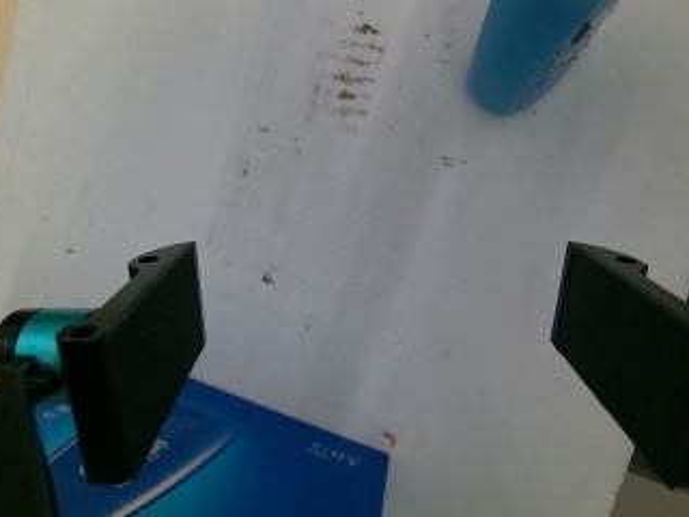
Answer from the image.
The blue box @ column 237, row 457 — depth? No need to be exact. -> 25 centimeters.
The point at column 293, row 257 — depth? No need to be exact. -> 32 centimeters.
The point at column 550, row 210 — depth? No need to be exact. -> 30 centimeters.
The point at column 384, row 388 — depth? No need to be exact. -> 31 centimeters.
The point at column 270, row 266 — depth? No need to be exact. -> 32 centimeters.
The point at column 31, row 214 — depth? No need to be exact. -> 35 centimeters.
